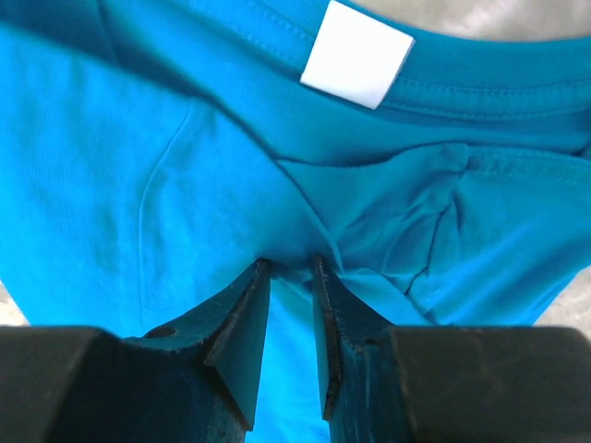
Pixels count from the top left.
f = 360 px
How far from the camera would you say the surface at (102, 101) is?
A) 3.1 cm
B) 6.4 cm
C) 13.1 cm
C
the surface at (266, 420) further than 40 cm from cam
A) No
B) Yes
A
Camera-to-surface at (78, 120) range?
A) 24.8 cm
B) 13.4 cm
B
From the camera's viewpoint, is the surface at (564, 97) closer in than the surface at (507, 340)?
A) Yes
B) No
B
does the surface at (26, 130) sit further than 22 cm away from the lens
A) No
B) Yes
A
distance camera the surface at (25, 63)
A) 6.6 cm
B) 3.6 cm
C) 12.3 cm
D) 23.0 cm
C
